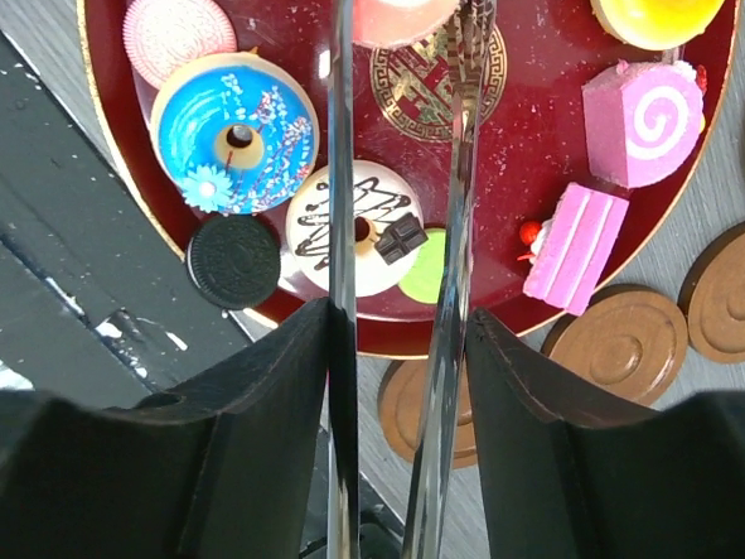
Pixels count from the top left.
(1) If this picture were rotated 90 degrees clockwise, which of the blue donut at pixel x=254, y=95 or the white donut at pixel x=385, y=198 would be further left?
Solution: the white donut
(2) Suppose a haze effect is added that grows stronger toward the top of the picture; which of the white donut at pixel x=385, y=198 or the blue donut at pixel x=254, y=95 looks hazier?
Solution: the blue donut
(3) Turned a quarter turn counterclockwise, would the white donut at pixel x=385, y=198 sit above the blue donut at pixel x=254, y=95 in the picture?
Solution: yes
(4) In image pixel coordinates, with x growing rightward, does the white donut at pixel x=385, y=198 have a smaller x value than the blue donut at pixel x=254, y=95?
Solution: no
